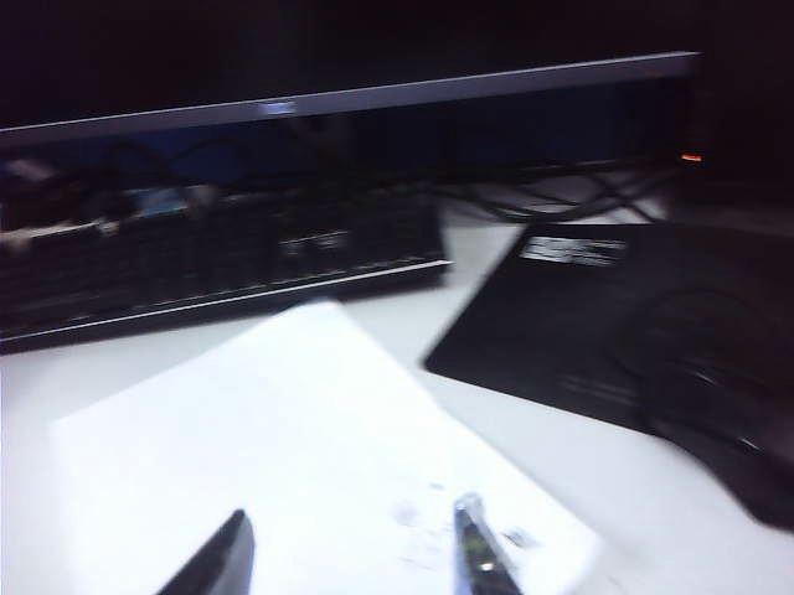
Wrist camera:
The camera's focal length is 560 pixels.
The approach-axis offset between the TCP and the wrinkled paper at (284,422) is 20.0 centimeters.
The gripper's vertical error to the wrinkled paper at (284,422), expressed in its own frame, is 17.4 centimeters down.
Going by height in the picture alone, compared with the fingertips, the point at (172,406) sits higher.
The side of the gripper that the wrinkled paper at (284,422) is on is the left.
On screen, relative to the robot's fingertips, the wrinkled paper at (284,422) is higher.
